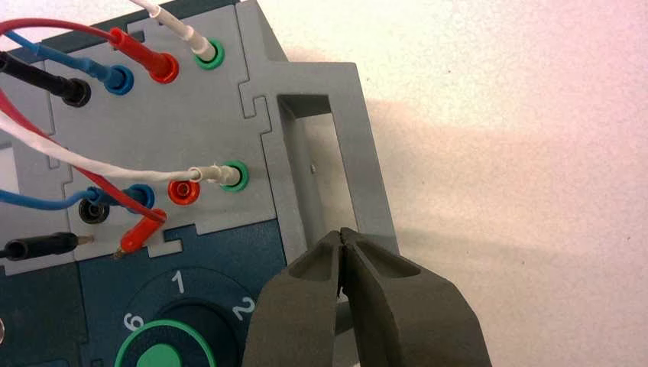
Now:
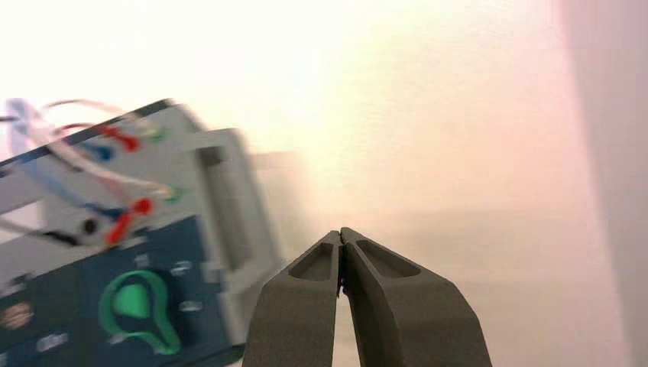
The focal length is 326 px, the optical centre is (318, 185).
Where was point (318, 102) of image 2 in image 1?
[457, 24]
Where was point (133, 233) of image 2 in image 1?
[165, 233]
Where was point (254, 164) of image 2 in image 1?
hidden
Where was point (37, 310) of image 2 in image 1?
[13, 325]
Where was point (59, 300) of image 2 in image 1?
[47, 321]
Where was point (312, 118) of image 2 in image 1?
[445, 50]
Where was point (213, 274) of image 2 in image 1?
hidden
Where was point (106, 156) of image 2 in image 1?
[117, 85]
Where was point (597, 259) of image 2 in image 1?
out of view
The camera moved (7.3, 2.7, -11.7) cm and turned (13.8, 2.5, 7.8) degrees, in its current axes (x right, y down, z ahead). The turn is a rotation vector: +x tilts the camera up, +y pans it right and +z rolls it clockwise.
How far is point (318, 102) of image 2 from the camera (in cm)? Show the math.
Match in image 1: (457, 24)
Lens distortion: small
Corrected for the turn = (457, 24) rotated by (-13.8, -2.5, -7.8) degrees = (414, 100)
Parallax in x = 414 - 318 = 96 px
Pixels from centre = 414 - 318 = 96 px
Depth = (focal length * move right - pixels from centre * move ahead) / parallax = (326 * 7.3 - 96 * (-11.7)) / 96 = (2379.8 - (-1123.2)) / 96 = 3503 / 96 = 36.5 cm
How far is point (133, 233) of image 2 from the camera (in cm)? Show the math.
Match in image 1: (165, 233)
Lens distortion: small
Corrected for the turn = (165, 233) rotated by (-13.8, -2.5, -7.8) degrees = (149, 344)
Parallax in y = 344 - 233 = 111 px
Pixels from centre = 344 - 185 = 159 px
Depth = (focal length * move down - pixels from centre * move ahead) / parallax = (326 * 2.7 - 159 * (-11.7)) / 111 = (880.2 - (-1860.3)) / 111 = 2740.5 / 111 = 24.7 cm
